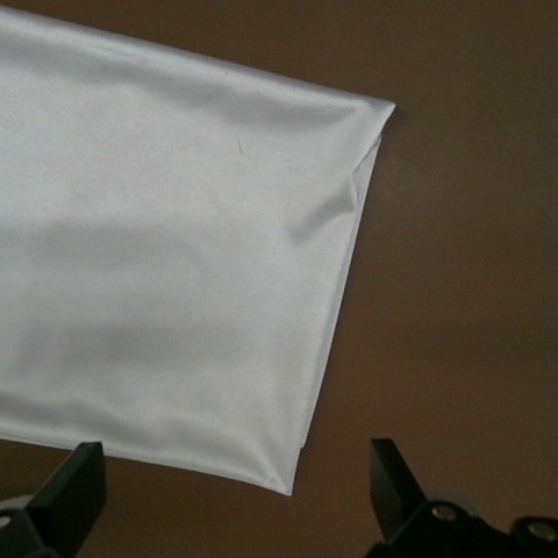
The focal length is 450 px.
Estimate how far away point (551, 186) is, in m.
0.40
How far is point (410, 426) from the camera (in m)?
0.42
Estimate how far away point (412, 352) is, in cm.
41.4
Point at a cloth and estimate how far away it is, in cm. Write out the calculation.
Location: (113, 279)
Endpoints: (69, 447), (145, 44)
Span in pixels = √((145 − 69)² + (447 − 44)²) = 410 px
Actual span ≈ 35.0 cm
Distance = focal length × actual span / span in pixels = 450 × 35.0 / 410 = 38.4 cm
